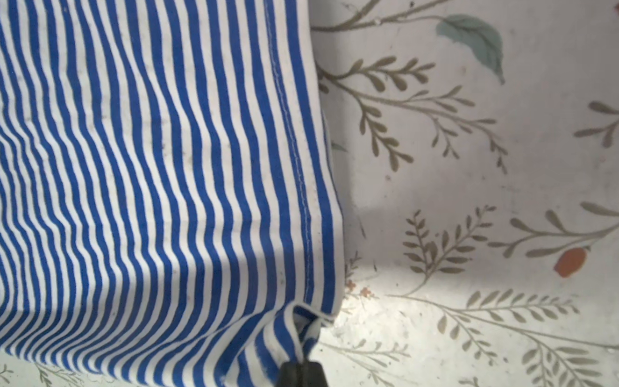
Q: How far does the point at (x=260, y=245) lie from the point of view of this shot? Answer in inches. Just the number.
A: 5.3
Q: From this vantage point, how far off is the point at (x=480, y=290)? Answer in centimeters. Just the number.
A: 11.8
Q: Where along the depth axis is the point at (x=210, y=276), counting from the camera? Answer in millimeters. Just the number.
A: 144
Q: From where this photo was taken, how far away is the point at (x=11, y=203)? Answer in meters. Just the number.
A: 0.168
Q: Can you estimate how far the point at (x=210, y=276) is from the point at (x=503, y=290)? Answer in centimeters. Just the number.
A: 12.1
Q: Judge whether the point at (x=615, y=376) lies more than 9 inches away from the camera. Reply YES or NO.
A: NO
